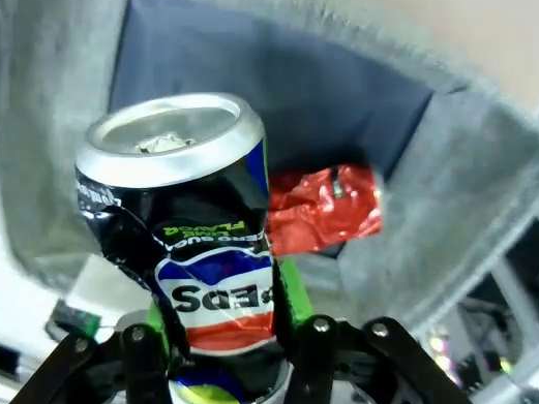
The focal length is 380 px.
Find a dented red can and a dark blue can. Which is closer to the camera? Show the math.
Dented red can: at (322, 209), depth ≈ 22.8 cm
Dark blue can: at (187, 243), depth ≈ 9.8 cm
Depths: 9.8 < 22.8
Answer: dark blue can
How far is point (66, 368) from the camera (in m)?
0.091
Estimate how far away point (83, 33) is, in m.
0.202
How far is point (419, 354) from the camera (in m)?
0.089
